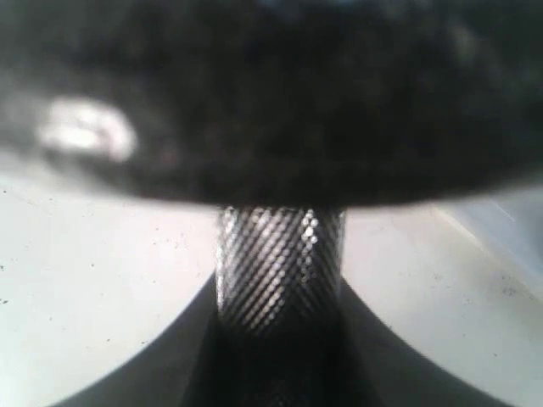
What's the length of the vector from the spot at (181, 372) to the dumbbell bar at pixel (279, 267)?

2.4 cm

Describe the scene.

A large, blurry, glossy black shape fills the top of the view, very close to the camera. Below it, a dark metallic bar with a textured grip runs down to another dark shape at the bottom. Behind them is a pale, speckled surface, with a greyish area at the right.

If you measured from the camera, would the spot at (181, 372) or the spot at (406, 302) be closer?

The spot at (181, 372)

Depth of the dumbbell bar at pixel (279, 267) from the viewer?

7.9 cm

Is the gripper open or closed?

It's unclear, because no gripper fingers can be clearly made out.

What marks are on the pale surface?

Small dark specks

Find the distance between the spot at (504, 260) and the camera.

17.2 cm

